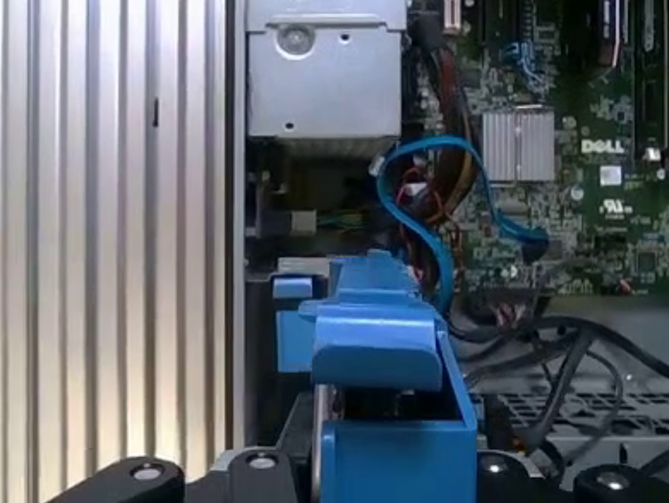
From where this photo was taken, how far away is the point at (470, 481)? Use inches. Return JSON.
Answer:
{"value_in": 4.1}
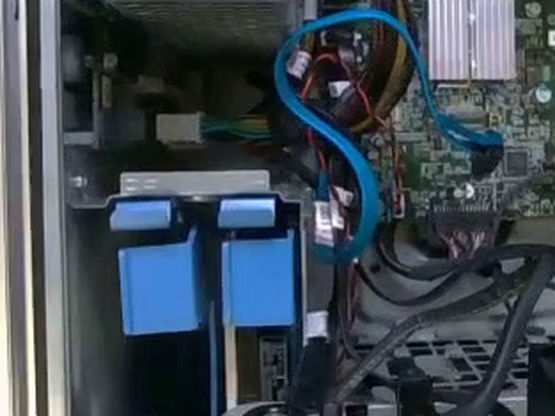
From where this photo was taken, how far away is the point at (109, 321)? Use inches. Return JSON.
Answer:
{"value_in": 10.0}
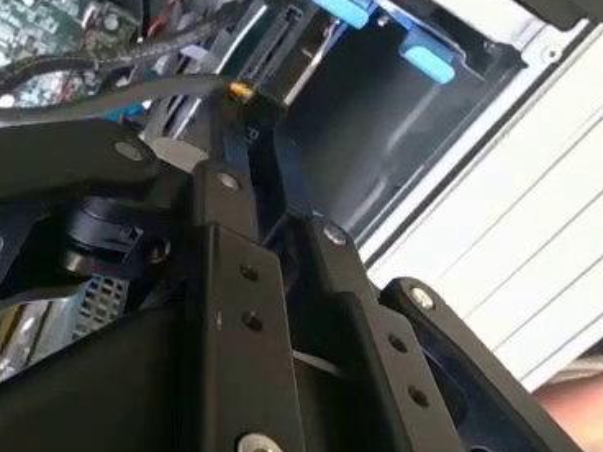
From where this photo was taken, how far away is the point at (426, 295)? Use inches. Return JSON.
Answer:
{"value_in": 5.0}
